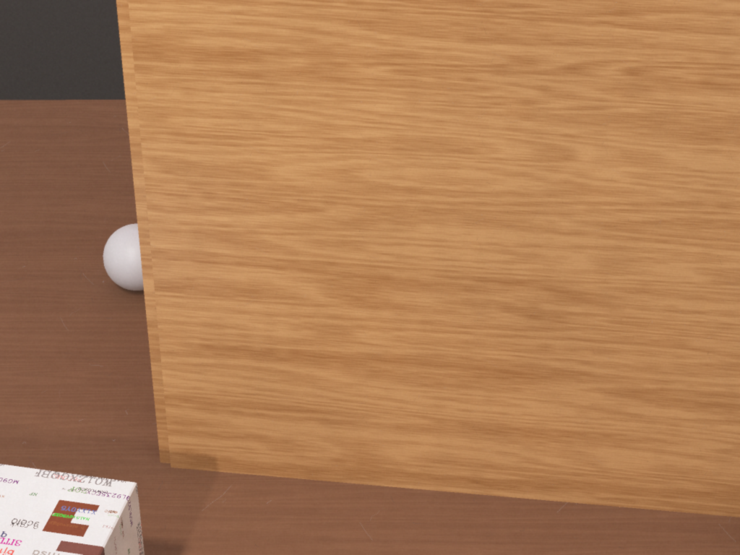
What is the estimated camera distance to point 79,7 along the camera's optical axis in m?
3.118

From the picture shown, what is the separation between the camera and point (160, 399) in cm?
105.8

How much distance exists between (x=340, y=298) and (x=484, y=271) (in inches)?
3.09

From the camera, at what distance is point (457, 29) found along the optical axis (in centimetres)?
90.1

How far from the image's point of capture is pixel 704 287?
95.9 centimetres

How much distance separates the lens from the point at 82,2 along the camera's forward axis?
3.134 m

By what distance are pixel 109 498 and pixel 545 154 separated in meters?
0.274

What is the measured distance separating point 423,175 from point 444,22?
8.5 cm

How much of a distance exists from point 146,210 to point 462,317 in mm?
173

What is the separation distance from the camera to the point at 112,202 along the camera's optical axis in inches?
51.99

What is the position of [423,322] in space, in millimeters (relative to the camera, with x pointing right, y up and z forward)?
(28, -24, 998)

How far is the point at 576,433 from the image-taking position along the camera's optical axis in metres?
1.023

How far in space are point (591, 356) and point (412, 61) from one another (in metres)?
0.190

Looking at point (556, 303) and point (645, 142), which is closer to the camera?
point (645, 142)

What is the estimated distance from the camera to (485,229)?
960mm

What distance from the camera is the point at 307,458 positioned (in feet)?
3.479

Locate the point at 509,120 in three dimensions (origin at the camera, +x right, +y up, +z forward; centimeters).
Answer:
(6.8, 7.6, 92.4)

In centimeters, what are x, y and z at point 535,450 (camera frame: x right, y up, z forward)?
(9.0, -9.4, 103.3)

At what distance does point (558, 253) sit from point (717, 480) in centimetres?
16.5

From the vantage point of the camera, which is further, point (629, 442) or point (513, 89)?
point (629, 442)
